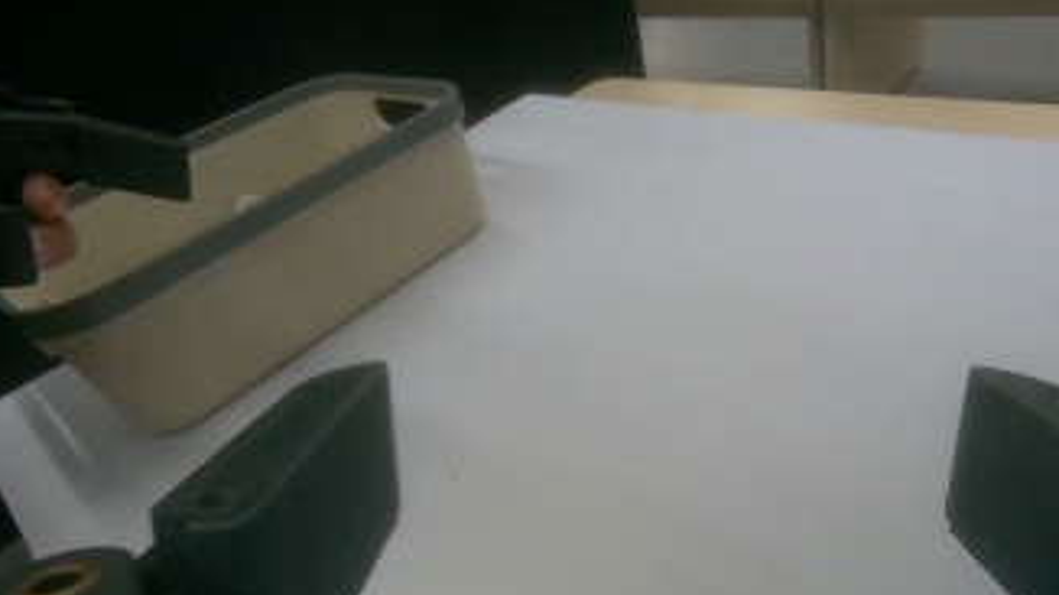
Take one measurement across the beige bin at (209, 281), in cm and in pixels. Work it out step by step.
Real size ≈ 24.8 cm
Edges: (62, 356), (456, 93)
Size in the image = √((456 − 62)² + (356 − 93)²) = 474 px
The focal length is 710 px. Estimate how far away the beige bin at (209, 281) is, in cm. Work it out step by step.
Depth = focal length × real size / size in the image = 710 × 24.8 / 474 = 37.1 cm
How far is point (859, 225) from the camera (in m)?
0.384
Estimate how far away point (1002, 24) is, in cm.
225.8
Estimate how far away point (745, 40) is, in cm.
261.1
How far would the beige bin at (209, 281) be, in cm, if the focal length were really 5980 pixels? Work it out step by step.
Depth = focal length × real size / size in the image = 5980 × 24.8 / 474 = 312.9 cm
